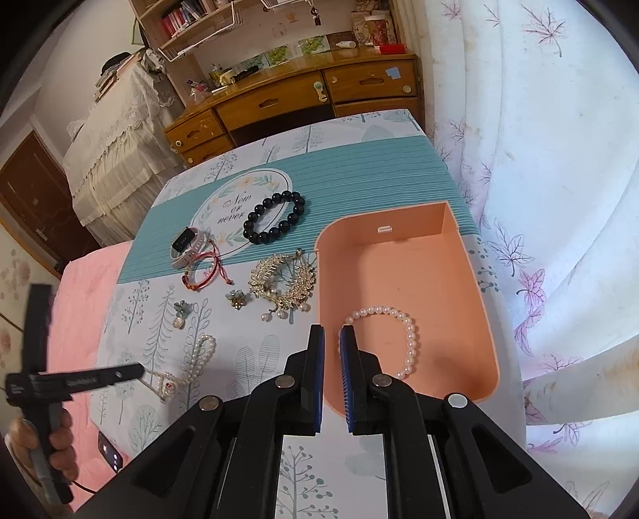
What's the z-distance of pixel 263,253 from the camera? Approximately 30.4 centimetres
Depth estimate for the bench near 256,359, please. Approximately 23.2 centimetres
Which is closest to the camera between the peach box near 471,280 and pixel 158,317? The peach box near 471,280
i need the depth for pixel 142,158 Approximately 89.9 centimetres
